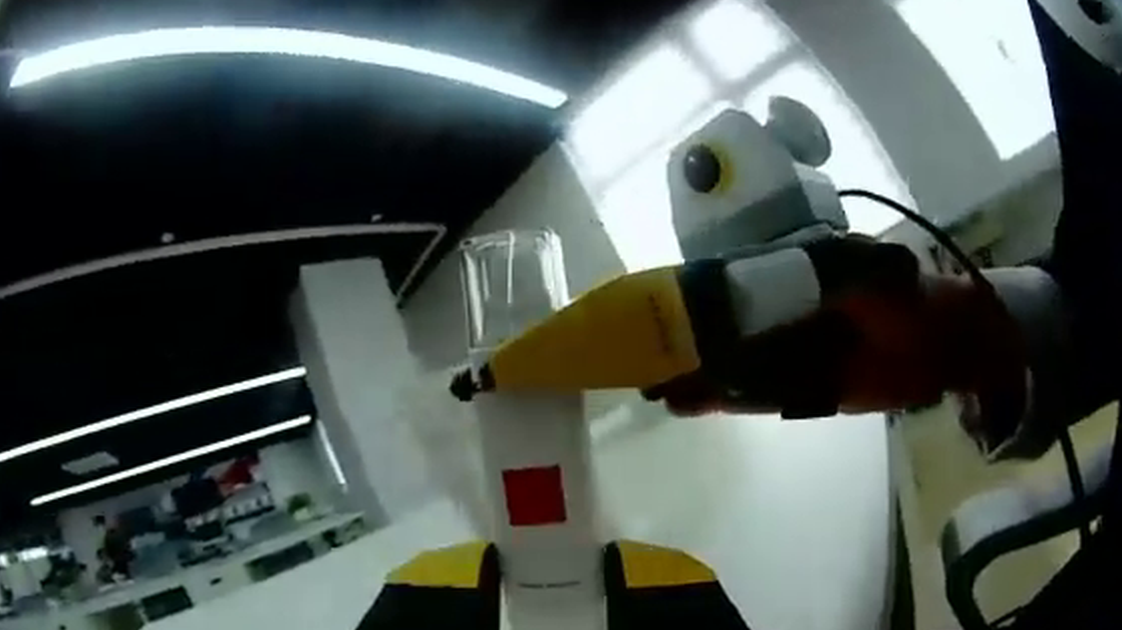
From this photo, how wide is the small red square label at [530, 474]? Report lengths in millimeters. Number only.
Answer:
15
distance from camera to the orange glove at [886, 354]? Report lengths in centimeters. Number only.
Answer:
13.8
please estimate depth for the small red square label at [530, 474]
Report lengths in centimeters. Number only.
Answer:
10.6
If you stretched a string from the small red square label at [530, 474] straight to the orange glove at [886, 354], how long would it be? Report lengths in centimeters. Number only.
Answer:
15.5
